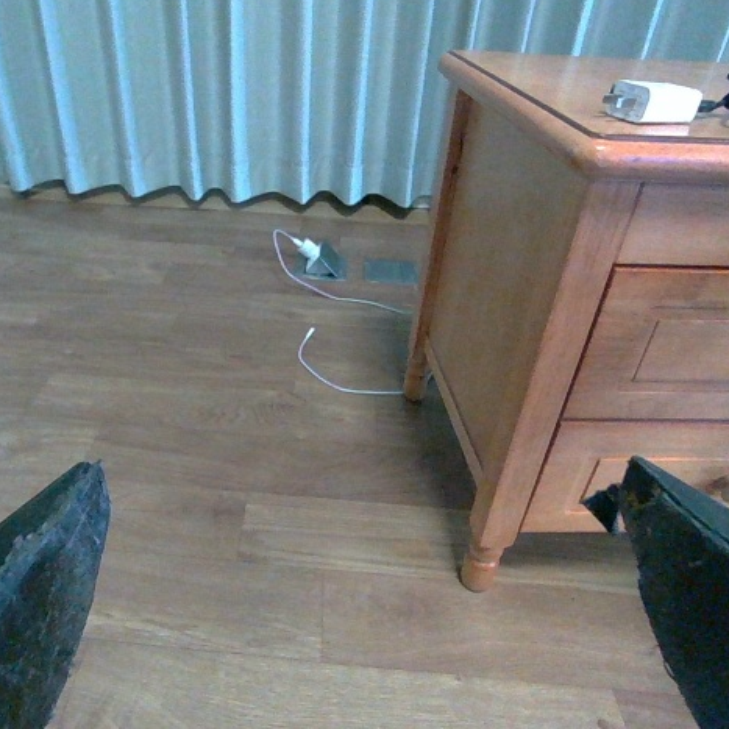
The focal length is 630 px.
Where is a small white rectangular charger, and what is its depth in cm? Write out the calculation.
Location: (653, 99)
Opposite edges: (605, 95), (697, 110)
Size in pixels = sqrt((697 - 605)^2 + (110 - 95)^2) = 93 px
True size ≈ 6.4 cm
Distance = focal length * true size / size in pixels = 630 * 6.4 / 93 = 43.4 cm
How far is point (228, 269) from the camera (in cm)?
140.4
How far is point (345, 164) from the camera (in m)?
1.656
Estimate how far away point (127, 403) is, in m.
0.995
